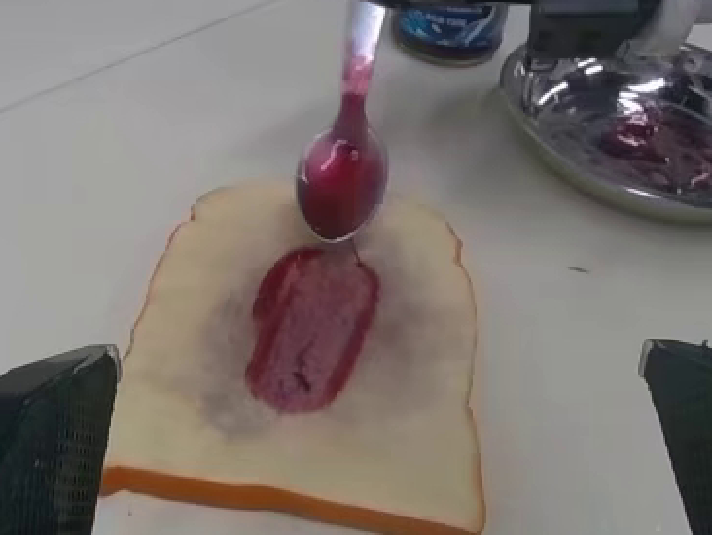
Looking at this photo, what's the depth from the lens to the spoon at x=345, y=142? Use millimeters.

230

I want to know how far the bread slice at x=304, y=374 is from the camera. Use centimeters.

22.2

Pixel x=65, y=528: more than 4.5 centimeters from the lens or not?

Yes

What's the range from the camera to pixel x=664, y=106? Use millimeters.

376

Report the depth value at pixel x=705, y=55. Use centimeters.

37.5

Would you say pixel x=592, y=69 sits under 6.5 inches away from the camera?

No

